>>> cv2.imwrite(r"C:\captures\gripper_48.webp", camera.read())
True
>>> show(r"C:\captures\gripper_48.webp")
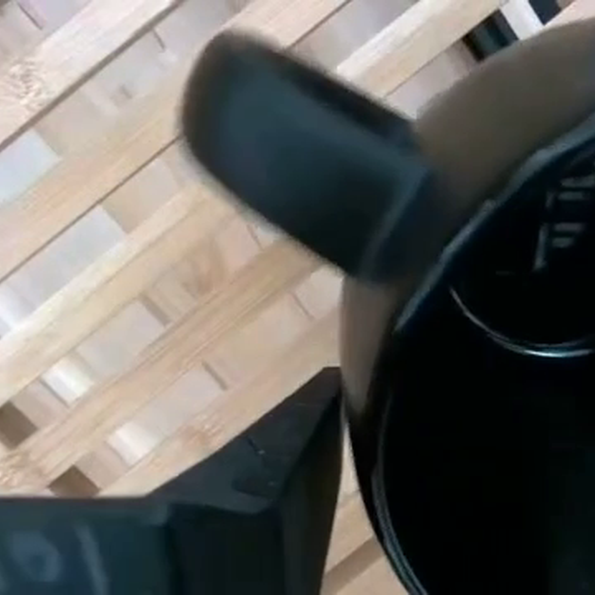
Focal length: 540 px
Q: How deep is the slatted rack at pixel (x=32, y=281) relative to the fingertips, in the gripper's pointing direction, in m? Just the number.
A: 0.052
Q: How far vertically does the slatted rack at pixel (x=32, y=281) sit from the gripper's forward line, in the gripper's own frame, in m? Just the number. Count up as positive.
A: 0.006
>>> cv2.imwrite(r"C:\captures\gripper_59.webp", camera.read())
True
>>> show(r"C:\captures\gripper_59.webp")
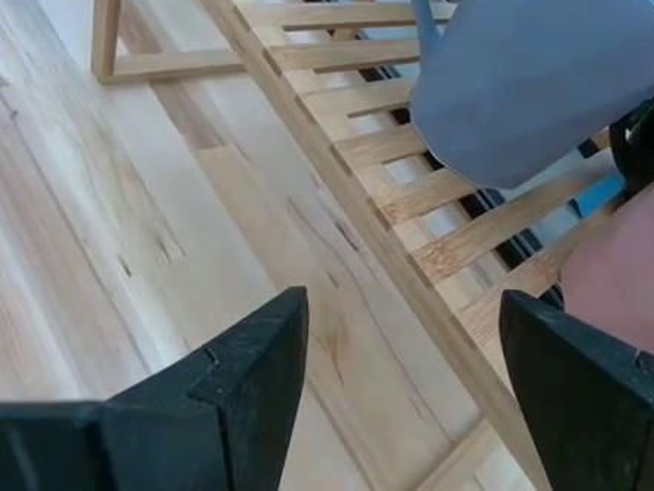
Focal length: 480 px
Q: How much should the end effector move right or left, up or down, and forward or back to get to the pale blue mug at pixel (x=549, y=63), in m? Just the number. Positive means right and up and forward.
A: (0.055, 0.051, 0.087)
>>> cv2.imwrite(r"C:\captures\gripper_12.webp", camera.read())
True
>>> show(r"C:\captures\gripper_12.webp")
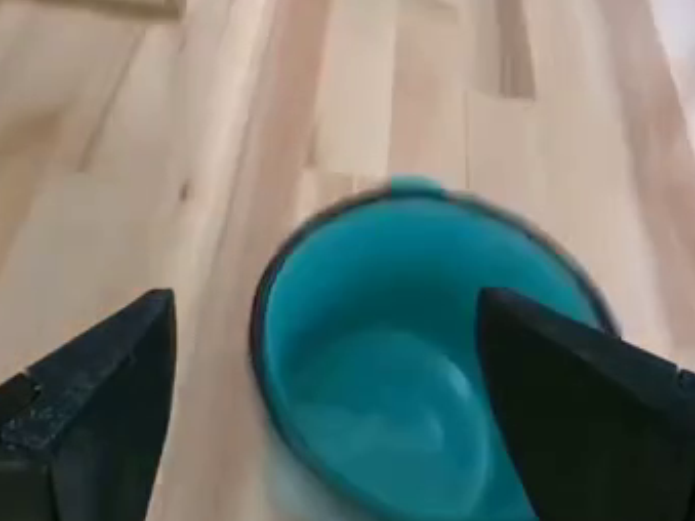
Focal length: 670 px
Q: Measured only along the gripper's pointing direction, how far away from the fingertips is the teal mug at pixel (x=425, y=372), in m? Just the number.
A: 0.148
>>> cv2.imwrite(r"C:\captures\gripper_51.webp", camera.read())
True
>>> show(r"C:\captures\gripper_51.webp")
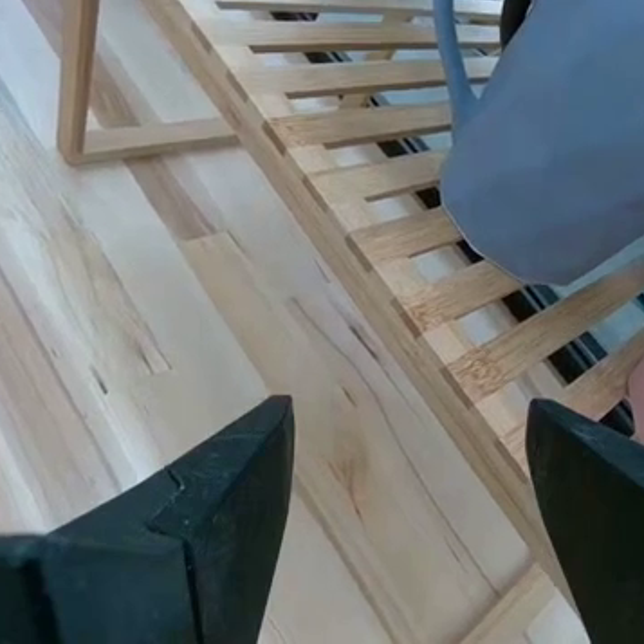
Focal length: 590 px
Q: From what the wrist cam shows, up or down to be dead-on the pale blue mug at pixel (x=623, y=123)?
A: up
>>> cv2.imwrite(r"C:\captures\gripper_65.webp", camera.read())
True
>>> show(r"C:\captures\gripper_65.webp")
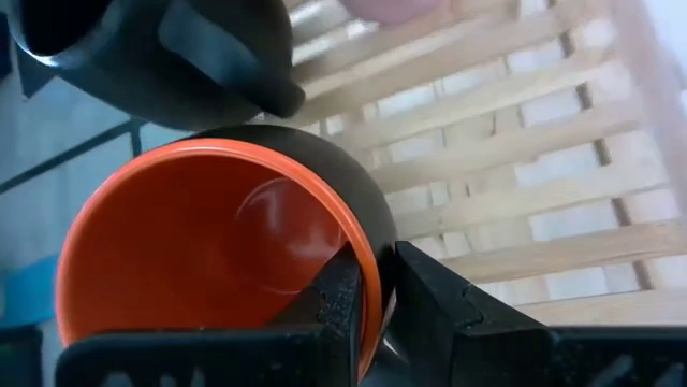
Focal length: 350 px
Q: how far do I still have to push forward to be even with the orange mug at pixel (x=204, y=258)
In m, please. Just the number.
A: 0.023
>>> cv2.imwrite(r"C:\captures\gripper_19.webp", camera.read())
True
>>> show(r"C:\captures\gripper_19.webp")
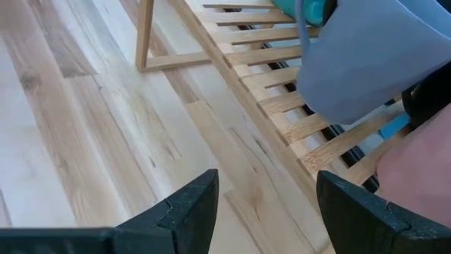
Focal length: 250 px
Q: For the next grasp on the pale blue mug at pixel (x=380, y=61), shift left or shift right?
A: right
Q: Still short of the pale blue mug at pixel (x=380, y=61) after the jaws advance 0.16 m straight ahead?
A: no
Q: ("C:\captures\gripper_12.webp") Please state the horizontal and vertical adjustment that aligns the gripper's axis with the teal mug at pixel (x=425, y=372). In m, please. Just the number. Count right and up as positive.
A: (0.058, -0.110)
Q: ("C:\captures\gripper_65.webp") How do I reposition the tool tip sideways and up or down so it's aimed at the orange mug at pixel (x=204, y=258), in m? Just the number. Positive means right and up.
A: (-0.066, -0.014)
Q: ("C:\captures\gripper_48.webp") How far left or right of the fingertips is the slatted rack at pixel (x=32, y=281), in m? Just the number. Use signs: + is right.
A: -0.111
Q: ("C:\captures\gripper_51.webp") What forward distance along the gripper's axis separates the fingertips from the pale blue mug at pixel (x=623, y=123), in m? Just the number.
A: 0.085
